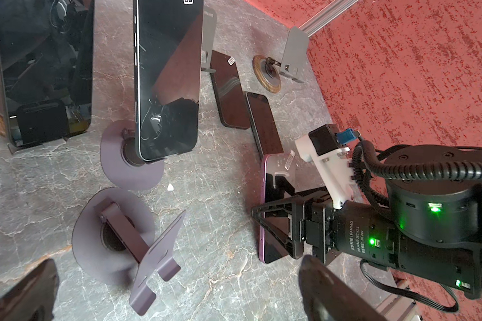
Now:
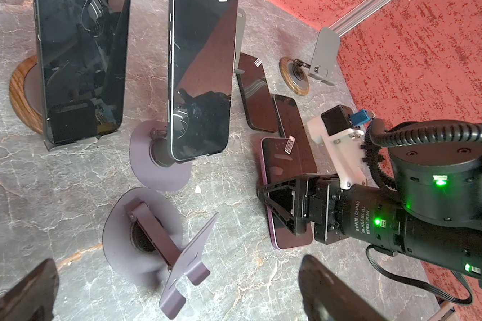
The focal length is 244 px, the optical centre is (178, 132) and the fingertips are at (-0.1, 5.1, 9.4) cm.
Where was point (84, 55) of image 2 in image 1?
[58, 49]
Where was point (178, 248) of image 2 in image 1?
[148, 245]
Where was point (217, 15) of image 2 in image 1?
[189, 17]
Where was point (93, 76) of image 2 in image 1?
[68, 71]
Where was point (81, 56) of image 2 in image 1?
[55, 50]
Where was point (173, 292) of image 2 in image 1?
[143, 289]
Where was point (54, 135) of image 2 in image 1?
[22, 136]
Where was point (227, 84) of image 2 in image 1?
[196, 85]
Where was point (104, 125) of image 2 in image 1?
[80, 122]
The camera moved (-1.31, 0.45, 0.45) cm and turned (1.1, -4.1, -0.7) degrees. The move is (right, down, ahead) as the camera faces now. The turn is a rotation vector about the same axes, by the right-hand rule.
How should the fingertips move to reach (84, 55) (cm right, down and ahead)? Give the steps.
Same point in image 1: (58, 49)
Lens distortion: small
Corrected for the turn = (58, 49) rotated by (-1.1, 4.1, 0.7) degrees = (81, 55)
Shift in x = 81 − 84 = -3 px, too small to triangulate
Depth ≈ 19.3 cm
Right of the camera ≈ -7.4 cm
Down from the camera ≈ -5.7 cm
From the fingertips = (right, down, depth) − fingertips = (-7.4, -5.7, 19.3) − (-0.1, 5.1, 9.4) = (-7.3, -10.8, 9.9) cm
Between the fingers? no
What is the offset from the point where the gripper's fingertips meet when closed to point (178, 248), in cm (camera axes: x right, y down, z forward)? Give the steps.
Same point in image 1: (148, 245)
Lens distortion: small
Corrected for the turn = (148, 245) rotated by (-1.1, 4.1, 0.7) degrees = (164, 250)
Shift in x = 164 − 178 = -14 px
Pixels from centre = 164 − 178 = -14 px
Depth = (focal length × move right − pixels from centre × move ahead) / shift = (244 × (-1.31) − (-14) × 0.45) / (-14) = (-319.64 − (-6.3)) / (-14) = -313.34 / (-14) = 22.4 cm
Right of the camera ≈ 0.0 cm
Down from the camera ≈ 10.0 cm
From the fingertips = (right, down, depth) − fingertips = (0.0, 10.0, 22.4) − (-0.1, 5.1, 9.4) = (0.1, 4.9, 13.0) cm
Between the fingers? no
